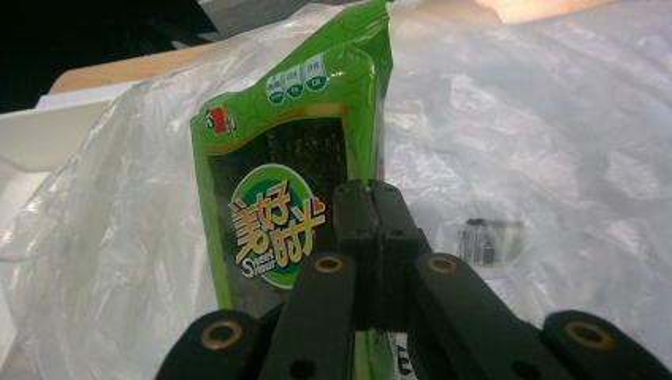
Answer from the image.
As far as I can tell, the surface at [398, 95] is 9.1 inches from the camera.
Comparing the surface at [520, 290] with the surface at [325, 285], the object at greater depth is the surface at [520, 290].
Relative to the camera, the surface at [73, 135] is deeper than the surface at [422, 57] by 3.7 inches.
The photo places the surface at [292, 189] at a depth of 5.3 inches.
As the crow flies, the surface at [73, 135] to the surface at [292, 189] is 11.4 inches.
